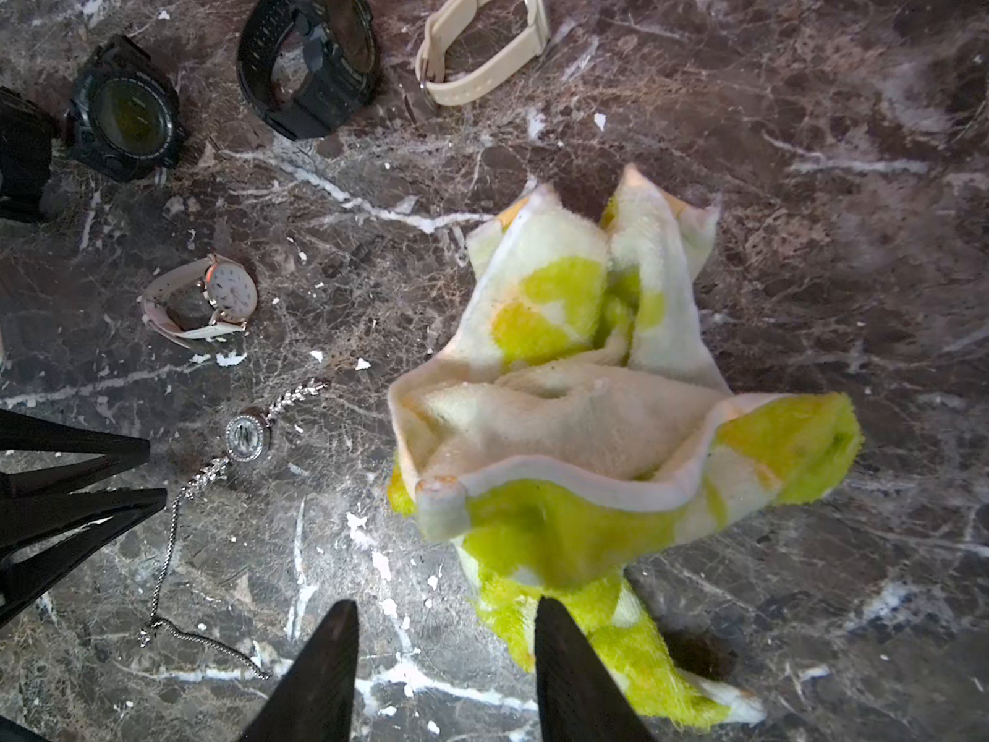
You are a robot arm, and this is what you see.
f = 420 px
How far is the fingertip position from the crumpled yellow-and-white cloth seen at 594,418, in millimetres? It's 70 millimetres.
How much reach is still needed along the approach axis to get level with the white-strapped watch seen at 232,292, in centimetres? 16.2 centimetres along the approach axis.
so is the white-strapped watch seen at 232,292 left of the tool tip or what yep
